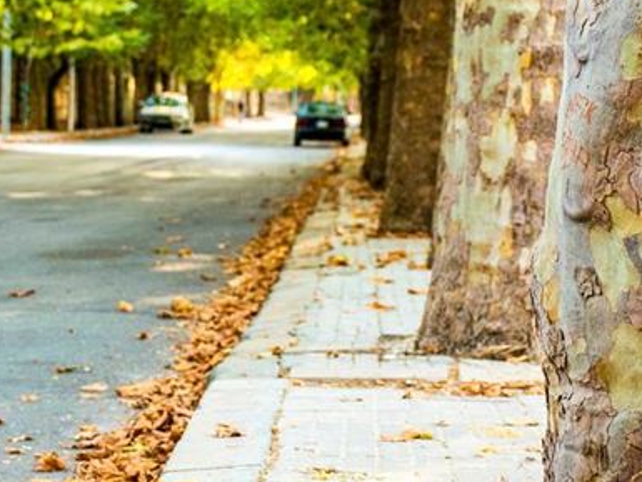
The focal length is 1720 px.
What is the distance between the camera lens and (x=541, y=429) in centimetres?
634

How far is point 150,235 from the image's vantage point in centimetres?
1624

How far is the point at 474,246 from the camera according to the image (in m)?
8.30

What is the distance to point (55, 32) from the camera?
51.4 metres

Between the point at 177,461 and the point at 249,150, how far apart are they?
41.0m

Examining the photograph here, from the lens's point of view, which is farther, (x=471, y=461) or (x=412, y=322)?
(x=412, y=322)

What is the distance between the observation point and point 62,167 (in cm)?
3050

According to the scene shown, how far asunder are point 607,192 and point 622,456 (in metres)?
0.54

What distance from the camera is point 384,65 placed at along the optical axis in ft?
71.5

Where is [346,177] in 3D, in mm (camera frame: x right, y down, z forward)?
(418, -1066, 28928)

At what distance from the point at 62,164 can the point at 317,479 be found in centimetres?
2717

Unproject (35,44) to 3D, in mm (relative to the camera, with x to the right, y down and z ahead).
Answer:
(-8714, -6025, 51960)

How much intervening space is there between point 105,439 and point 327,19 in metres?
37.1

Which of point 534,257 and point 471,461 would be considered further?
point 471,461

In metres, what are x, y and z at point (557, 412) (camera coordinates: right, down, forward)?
(0.51, 0.37, 3.78)

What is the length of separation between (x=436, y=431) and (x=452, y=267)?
2.21m

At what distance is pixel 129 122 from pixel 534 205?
66.6 m

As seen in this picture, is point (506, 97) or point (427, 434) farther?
point (506, 97)

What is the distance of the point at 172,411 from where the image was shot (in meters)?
6.99

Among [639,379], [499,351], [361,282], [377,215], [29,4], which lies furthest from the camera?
[29,4]

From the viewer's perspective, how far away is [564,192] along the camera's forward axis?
147 inches

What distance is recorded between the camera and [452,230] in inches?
331

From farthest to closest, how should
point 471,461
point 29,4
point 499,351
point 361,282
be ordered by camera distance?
point 29,4 > point 361,282 > point 499,351 > point 471,461
